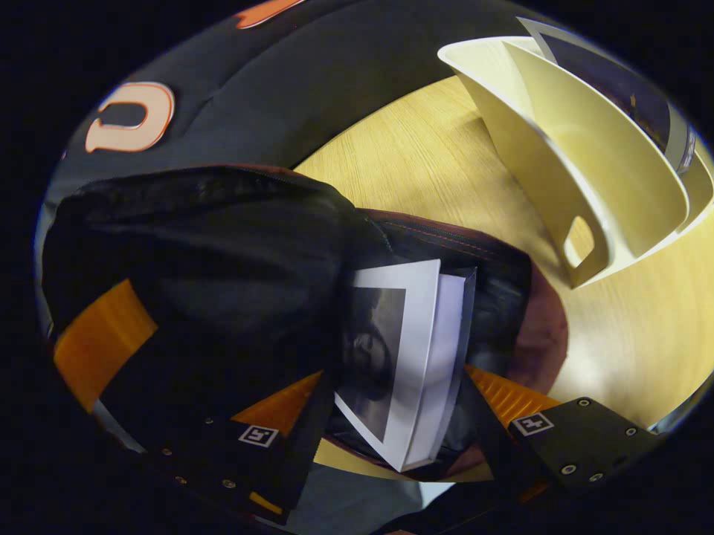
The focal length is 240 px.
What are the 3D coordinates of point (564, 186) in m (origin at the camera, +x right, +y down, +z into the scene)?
(0.124, -0.059, 0.098)

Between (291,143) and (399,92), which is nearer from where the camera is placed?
(399,92)

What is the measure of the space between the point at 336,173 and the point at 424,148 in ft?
0.619

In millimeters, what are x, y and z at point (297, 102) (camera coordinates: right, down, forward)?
(-124, -355, 346)

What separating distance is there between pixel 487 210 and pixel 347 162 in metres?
0.297

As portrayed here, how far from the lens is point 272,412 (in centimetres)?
8.8

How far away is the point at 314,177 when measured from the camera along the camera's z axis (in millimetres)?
487

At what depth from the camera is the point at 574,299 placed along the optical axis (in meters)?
0.158

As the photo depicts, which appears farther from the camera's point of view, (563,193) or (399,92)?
(399,92)

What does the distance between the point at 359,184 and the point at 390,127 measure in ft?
0.488

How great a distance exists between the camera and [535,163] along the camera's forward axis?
12.5cm

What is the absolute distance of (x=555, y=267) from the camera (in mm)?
178

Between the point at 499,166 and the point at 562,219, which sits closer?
the point at 562,219

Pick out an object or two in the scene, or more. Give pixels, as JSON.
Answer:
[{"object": "white book", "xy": [409, 356]}]

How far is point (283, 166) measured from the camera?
1.709 feet

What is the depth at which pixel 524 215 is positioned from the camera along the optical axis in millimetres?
208

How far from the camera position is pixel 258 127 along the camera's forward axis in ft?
1.197

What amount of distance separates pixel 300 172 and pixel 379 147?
0.242m
